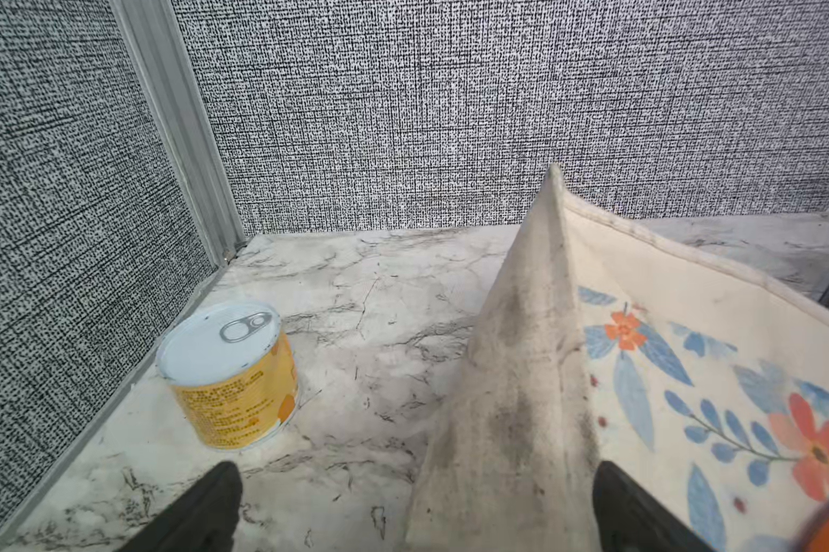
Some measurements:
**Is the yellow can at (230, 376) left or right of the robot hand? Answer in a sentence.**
The answer is left.

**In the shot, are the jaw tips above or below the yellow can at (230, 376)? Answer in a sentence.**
In the shot, the jaw tips are below the yellow can at (230, 376).

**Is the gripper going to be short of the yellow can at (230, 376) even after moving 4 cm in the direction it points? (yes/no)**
Yes

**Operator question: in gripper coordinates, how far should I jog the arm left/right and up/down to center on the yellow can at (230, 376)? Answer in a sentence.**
Move 10.0 cm to the left and 5.1 cm down.

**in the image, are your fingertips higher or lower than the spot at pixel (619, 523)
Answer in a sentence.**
In the image, the fingertips appear higher than the spot at pixel (619, 523).

